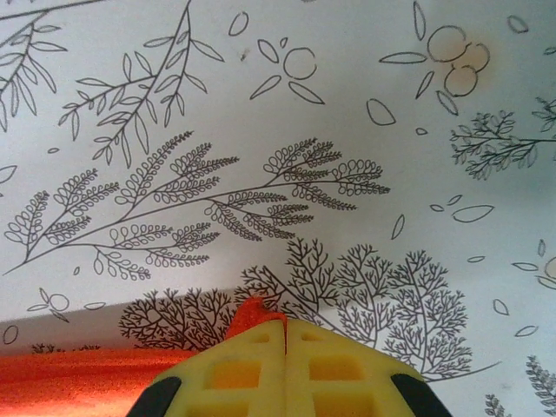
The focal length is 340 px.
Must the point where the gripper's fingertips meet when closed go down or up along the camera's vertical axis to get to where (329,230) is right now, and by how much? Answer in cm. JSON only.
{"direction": "up", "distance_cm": 2.9}

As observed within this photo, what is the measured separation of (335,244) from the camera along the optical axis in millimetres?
97

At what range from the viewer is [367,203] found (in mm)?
94

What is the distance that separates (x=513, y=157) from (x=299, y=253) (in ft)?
0.209

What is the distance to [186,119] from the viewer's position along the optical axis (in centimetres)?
8.8

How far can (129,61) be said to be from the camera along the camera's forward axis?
8.5 cm

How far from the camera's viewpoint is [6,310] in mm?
102

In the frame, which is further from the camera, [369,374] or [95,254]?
[95,254]

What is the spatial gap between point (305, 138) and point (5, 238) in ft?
0.296

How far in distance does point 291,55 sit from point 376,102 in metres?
0.025

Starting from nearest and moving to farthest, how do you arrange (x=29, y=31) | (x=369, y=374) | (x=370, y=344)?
(x=369, y=374), (x=29, y=31), (x=370, y=344)

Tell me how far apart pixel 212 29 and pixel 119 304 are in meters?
0.082

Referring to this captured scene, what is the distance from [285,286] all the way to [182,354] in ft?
0.123

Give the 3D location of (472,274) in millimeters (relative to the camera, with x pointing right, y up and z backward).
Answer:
(56, -19, -99)

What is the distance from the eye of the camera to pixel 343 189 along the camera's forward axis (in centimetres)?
9.3

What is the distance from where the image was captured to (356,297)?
10.1 cm

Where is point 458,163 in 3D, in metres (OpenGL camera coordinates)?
(0.048, 0.012, -0.091)

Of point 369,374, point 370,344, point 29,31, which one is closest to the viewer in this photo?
point 369,374

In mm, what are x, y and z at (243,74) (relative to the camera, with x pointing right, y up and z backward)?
(-9, 34, -86)

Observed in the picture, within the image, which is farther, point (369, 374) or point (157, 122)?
point (157, 122)

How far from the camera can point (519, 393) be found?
0.109m

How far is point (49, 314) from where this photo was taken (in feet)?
0.336

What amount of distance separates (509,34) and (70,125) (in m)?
0.114

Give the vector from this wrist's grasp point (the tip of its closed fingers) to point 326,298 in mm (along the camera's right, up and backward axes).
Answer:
(12, 9, -7)

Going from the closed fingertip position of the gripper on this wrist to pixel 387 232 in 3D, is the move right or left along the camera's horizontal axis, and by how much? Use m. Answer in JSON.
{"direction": "right", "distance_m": 0.029}

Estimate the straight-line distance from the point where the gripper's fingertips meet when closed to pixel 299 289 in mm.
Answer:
14
